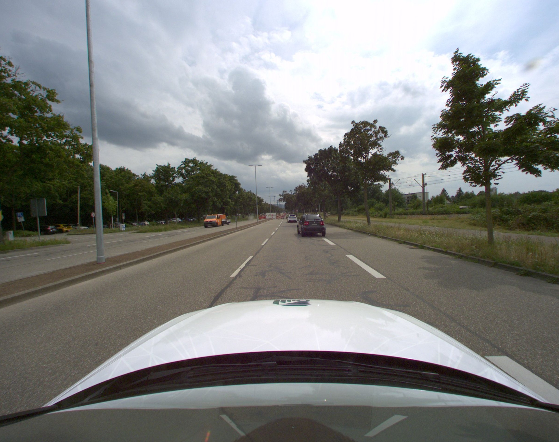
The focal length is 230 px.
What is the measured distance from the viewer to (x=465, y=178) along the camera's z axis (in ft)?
27.0

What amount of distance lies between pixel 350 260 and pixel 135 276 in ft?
19.9

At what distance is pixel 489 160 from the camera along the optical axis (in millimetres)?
7557

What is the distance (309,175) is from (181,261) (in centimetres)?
2714

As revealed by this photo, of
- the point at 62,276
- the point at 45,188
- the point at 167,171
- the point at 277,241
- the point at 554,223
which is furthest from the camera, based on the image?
the point at 167,171

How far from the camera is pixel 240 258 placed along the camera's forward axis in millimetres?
7979

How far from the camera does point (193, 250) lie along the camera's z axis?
10.1 meters

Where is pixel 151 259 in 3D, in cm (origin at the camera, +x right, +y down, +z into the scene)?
(-446, 131, 809)

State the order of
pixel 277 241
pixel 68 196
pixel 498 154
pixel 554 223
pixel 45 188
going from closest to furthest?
pixel 498 154 → pixel 277 241 → pixel 554 223 → pixel 45 188 → pixel 68 196

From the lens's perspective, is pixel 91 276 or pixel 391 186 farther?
pixel 391 186

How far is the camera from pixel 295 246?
10604 mm

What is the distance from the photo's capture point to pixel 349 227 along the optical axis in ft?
72.4

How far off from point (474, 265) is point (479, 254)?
1021 mm

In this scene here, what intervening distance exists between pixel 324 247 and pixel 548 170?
26.4 ft

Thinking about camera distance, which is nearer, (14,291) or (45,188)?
(14,291)

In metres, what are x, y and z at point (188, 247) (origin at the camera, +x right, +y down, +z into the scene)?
(-4.32, 1.23, 11.02)

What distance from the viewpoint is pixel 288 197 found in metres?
76.4

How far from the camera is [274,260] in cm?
755

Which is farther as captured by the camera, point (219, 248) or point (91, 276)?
point (219, 248)

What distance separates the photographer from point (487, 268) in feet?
19.0

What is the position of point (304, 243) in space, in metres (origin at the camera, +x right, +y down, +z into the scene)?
(1.30, 1.15, 11.48)

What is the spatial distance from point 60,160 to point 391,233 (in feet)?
73.1

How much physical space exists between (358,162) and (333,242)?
35.8ft
